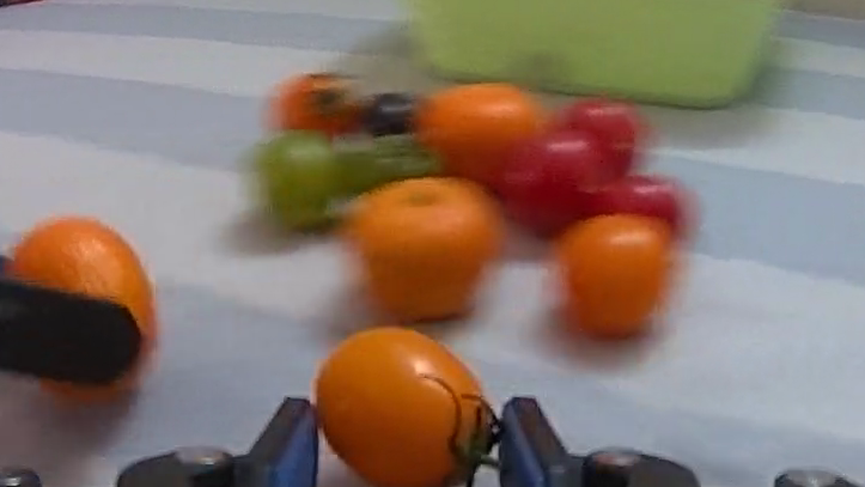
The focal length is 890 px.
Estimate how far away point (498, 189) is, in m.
0.259
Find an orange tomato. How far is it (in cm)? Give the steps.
Position in the image: (403, 425)
Opposite edges: (337, 347), (471, 480)
Size in the image = √((471 - 337)² + (480 - 347)²) = 189 px
Actual size ≈ 3.2 cm
Depth = focal length · actual size / size in the image = 890 · 3.2 / 189 = 15.1 cm
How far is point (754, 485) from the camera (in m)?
0.160
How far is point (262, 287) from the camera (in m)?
0.236
